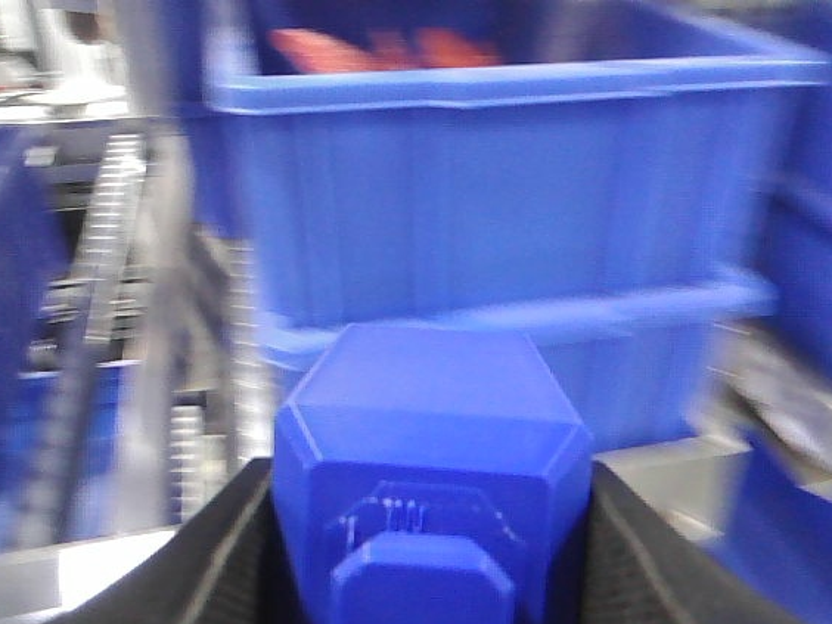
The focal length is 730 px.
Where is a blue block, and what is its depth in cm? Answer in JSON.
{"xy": [428, 422], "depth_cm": 10.1}
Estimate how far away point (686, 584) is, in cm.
7.9
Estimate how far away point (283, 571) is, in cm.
10.3
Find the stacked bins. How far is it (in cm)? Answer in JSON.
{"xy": [520, 192], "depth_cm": 44.7}
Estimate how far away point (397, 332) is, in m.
0.149
